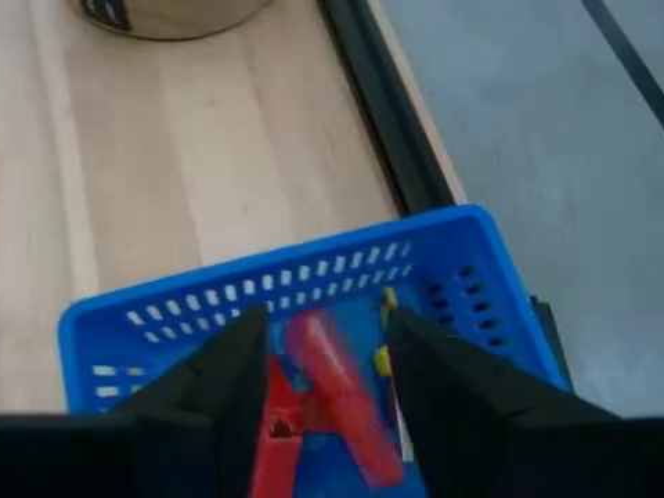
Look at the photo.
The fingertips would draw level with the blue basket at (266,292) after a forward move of 2.4 inches.
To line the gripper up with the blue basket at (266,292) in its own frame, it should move 0.8 inches left and 0.8 inches down.
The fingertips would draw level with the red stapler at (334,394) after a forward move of 2.1 inches.
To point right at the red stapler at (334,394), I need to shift 0.3 inches right and 2.4 inches down.
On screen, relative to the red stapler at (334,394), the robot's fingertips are higher.
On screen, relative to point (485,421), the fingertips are higher.
